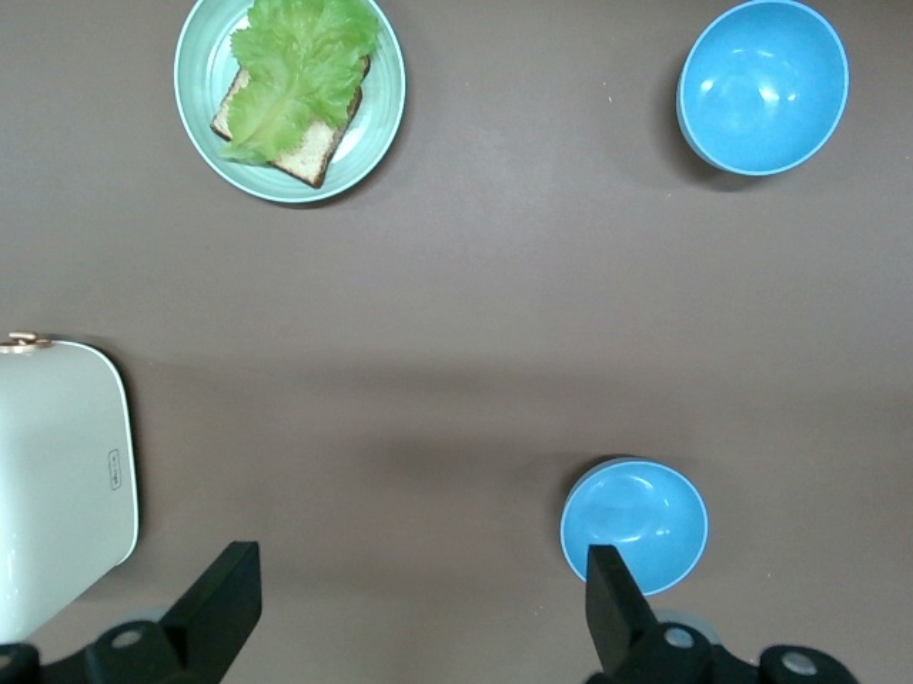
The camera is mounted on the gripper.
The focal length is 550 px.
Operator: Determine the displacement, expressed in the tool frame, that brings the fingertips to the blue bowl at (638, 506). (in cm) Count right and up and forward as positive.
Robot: [+18.5, -12.8, +37.2]
